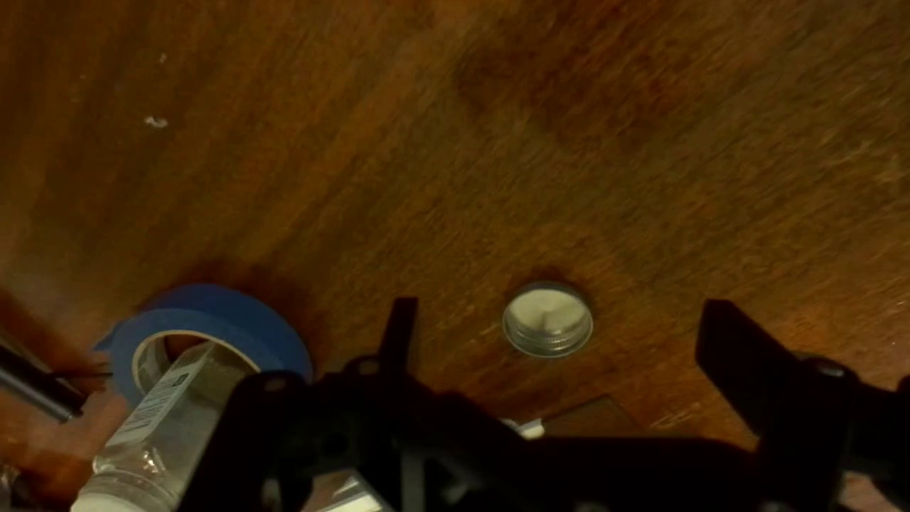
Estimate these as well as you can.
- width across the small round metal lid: 2 inches.
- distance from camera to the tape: 11 inches.
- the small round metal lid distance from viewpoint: 11 inches.
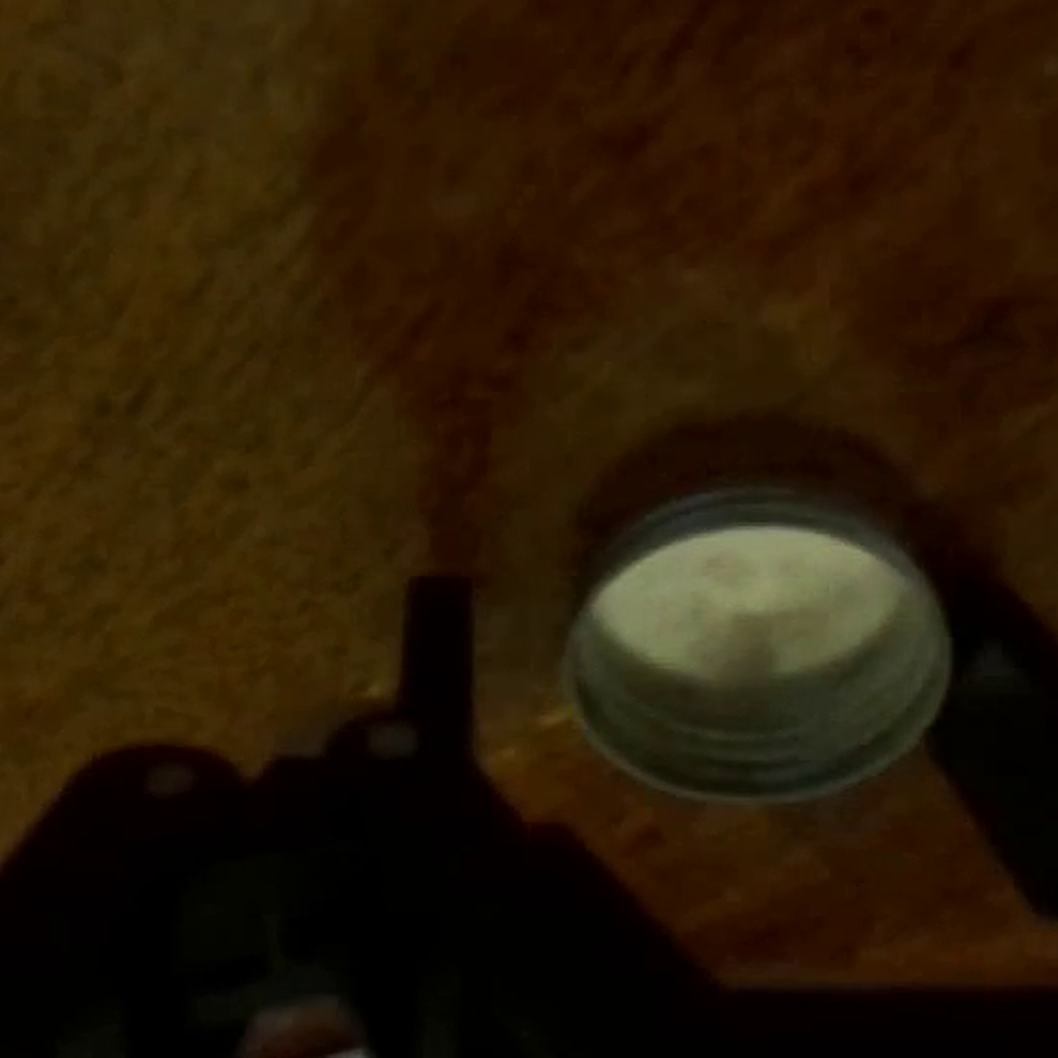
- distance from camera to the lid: 7 inches.
